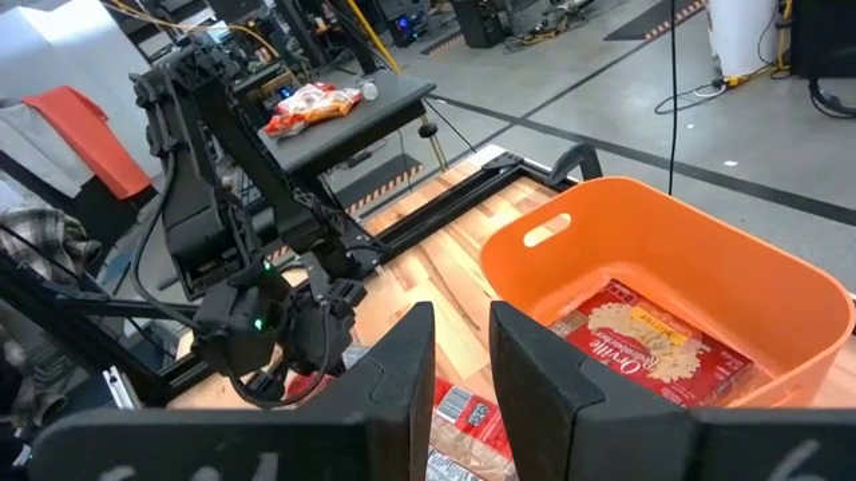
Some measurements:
Is the gripper more to the left than the basket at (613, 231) is? -> Yep
how much sideways and how much vertical for the gripper to target the popcorn bag at (619, 328)
In cm, please. -> Right: 18.8 centimeters, then down: 18.0 centimeters
Tell me the distance from the camera to the basket. In cm, please. -> ~49.6 centimeters
